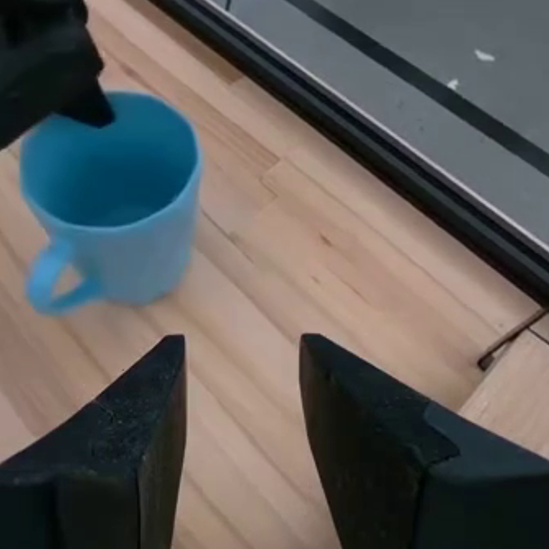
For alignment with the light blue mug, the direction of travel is left.
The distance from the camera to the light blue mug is 30.9 centimeters.
